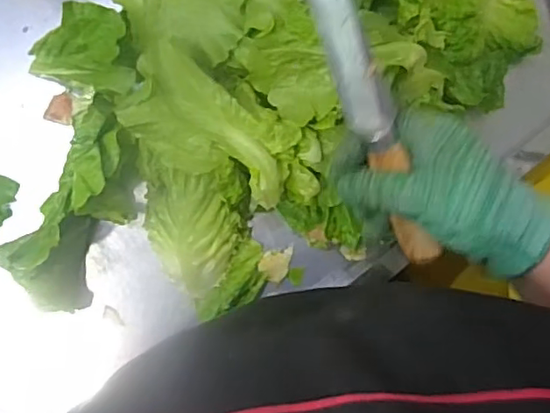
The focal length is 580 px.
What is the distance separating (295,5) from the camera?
399mm

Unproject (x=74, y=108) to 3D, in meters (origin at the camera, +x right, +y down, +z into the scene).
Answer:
(-0.154, -0.075, 0.439)

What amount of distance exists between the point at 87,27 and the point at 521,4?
34.4 centimetres

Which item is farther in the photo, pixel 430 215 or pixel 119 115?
pixel 119 115

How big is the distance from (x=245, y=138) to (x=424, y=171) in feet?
0.435

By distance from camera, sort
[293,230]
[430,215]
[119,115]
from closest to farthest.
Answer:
[430,215], [119,115], [293,230]

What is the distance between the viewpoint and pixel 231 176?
405 millimetres

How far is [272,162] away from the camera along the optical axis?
0.402 m

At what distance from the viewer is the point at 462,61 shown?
1.478ft

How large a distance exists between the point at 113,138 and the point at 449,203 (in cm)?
23.7

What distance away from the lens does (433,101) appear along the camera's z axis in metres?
0.428

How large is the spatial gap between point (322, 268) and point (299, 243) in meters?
0.028

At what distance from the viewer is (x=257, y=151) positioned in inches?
15.68

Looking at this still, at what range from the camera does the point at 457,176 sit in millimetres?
310

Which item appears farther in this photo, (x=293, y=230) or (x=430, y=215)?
(x=293, y=230)

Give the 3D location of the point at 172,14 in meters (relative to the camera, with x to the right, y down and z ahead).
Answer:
(-0.074, -0.139, 0.416)

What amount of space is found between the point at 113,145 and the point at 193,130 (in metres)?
0.062

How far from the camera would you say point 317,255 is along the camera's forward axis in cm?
46.6

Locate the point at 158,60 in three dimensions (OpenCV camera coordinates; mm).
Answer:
(-81, -103, 402)

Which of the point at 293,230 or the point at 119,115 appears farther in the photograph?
the point at 293,230

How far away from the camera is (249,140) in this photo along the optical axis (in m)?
0.397

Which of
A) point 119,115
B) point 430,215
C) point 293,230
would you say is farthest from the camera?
point 293,230

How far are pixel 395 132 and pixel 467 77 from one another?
16.3cm
